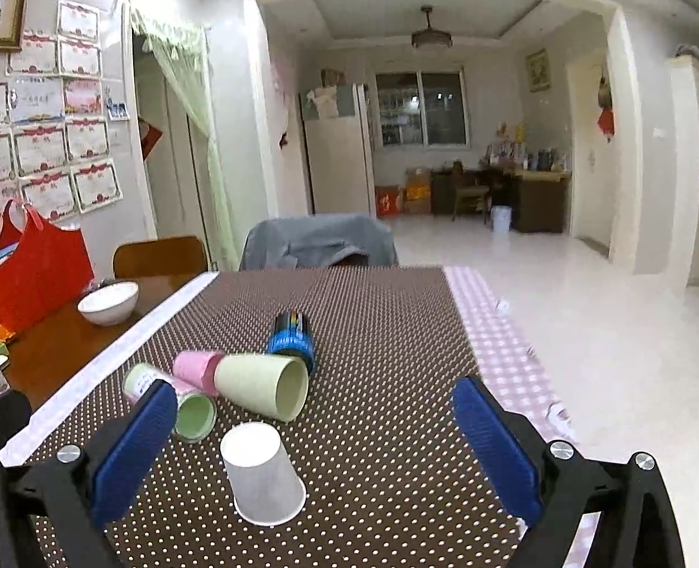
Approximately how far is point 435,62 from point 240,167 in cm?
378.6

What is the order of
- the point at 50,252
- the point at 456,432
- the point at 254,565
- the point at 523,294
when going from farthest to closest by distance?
the point at 523,294, the point at 50,252, the point at 456,432, the point at 254,565

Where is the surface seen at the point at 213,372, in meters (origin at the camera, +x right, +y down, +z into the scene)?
(-0.182, 0.121, 0.431)

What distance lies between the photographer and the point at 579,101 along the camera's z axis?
2852 millimetres

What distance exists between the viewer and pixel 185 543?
0.746ft

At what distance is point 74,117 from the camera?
960 mm

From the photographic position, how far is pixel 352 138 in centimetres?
372.6

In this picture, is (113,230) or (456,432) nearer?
(456,432)

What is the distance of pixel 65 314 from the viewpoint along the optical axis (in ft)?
2.372

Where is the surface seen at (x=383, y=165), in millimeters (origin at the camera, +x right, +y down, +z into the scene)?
(532, -1771, 4993)

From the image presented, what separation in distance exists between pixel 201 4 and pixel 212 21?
197 mm

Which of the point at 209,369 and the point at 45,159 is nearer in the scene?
the point at 209,369

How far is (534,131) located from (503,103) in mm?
732

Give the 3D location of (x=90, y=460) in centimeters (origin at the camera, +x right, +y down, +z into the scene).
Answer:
(-6.1, 4.3, 5.8)

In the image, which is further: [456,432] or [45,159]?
[45,159]

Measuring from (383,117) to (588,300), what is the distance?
389.9 centimetres

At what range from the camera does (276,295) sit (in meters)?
0.753

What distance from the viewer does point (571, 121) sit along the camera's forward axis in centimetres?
301.6

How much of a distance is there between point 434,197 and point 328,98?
78.91 inches

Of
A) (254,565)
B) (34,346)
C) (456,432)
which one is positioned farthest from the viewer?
(34,346)

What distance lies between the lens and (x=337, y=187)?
3970mm

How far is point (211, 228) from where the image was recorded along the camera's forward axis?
8.135ft

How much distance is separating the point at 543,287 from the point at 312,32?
374.2 centimetres
